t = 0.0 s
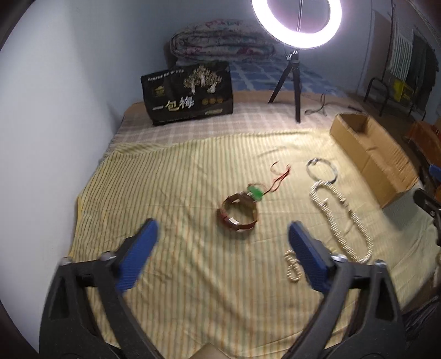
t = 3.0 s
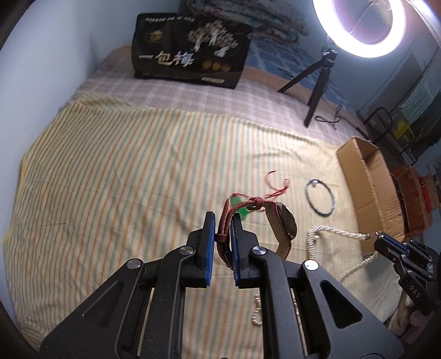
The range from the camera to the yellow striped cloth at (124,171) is 0.193 meters.
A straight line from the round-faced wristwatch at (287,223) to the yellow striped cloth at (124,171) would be 0.194 meters long.
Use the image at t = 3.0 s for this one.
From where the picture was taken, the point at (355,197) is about 0.272 meters away.
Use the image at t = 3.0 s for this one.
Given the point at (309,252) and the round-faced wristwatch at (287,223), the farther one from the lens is the point at (309,252).
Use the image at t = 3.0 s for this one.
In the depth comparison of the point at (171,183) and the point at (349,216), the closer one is the point at (171,183).
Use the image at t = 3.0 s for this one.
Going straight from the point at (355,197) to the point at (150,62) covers 0.501 meters.
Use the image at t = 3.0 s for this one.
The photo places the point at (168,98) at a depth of 0.279 meters.
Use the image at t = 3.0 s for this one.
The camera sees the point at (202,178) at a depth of 0.221 meters.
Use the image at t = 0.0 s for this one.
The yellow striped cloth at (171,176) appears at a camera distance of 0.314 meters.
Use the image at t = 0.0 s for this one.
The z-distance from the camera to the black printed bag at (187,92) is 0.402 meters.
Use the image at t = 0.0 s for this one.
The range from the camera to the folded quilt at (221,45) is 0.878 meters.
